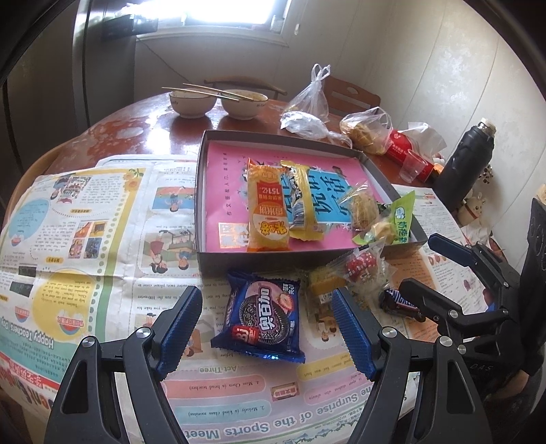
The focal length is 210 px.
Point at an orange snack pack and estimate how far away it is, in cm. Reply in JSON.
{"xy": [268, 205], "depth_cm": 19.1}
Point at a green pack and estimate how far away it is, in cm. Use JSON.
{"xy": [401, 213], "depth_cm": 20.5}
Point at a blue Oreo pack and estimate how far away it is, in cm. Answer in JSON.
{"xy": [264, 316], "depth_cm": 15.0}
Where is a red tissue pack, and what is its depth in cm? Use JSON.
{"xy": [400, 143], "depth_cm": 48.2}
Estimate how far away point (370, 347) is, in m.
0.066
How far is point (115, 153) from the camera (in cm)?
27.5
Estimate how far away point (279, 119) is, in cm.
50.3
